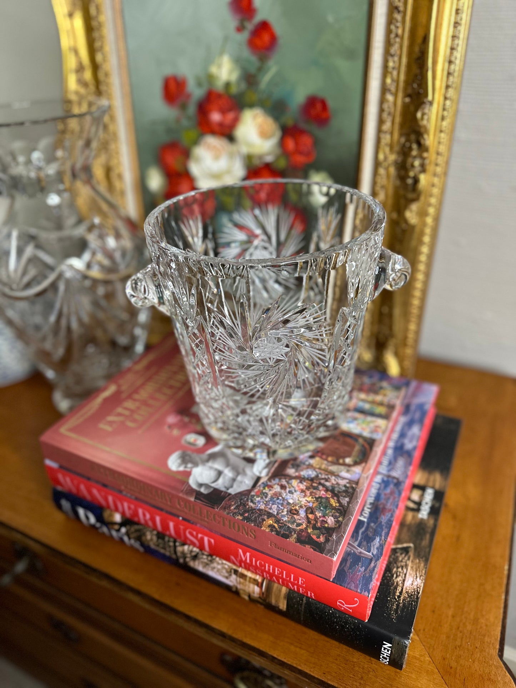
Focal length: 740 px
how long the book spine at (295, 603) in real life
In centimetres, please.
28.7 centimeters.
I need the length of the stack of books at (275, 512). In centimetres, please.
32.1 centimeters.
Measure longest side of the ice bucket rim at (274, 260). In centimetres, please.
16.9 centimeters.
